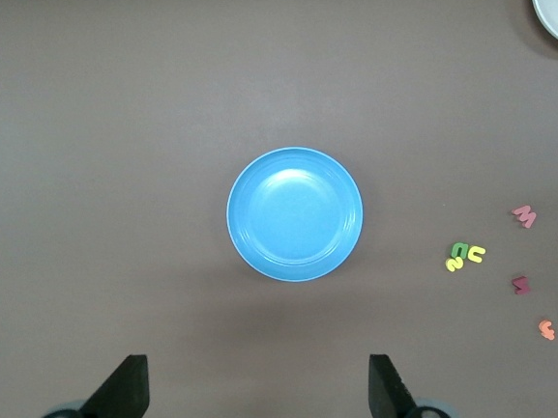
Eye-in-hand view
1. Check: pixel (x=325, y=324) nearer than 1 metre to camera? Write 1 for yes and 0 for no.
1
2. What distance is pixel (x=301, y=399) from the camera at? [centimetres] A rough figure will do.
59
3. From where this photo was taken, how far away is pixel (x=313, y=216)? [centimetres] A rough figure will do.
56
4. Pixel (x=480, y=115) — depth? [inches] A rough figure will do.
22
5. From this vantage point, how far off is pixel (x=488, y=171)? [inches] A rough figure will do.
22
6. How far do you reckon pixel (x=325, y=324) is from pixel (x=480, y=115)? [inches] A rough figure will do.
16
